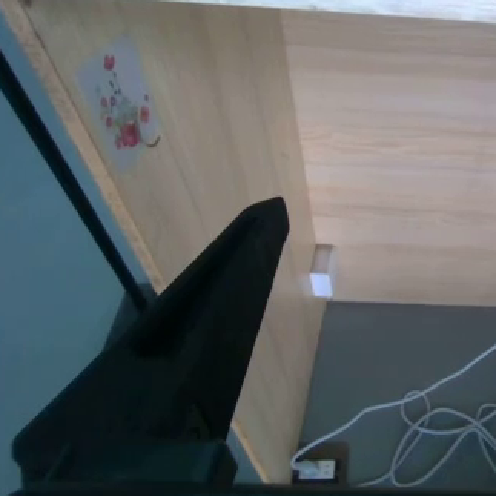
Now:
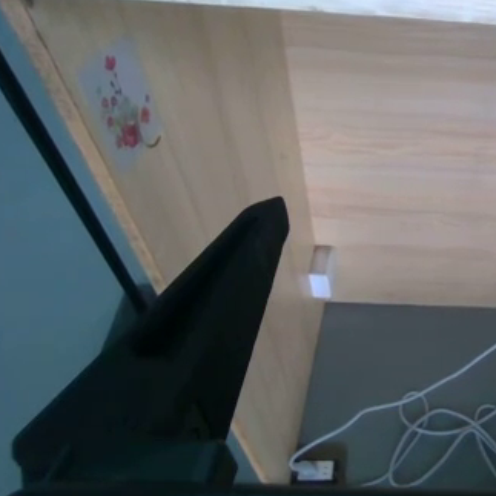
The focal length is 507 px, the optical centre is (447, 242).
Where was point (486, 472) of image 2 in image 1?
[488, 471]
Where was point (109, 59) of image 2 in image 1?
[108, 58]
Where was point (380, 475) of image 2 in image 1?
[381, 474]
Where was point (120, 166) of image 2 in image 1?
[119, 166]
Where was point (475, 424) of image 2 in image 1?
[476, 423]
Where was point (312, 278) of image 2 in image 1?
[313, 277]
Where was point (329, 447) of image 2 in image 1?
[331, 446]
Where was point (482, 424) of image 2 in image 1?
[484, 423]
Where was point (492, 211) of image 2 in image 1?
[493, 210]
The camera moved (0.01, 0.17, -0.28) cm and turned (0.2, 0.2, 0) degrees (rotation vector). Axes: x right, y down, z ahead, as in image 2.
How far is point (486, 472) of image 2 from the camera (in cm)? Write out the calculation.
In image 1: (488, 471)
Lens distortion: small
Corrected for the turn = (488, 471) rotated by (-0.2, -0.2, 0) degrees = (486, 473)
Shift in y = 473 - 472 = 1 px, too small to triangulate
Depth ~ 101.2 cm
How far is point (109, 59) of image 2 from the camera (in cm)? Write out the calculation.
In image 1: (108, 58)
Lens distortion: too large to triangulate
Depth ~ 35.7 cm
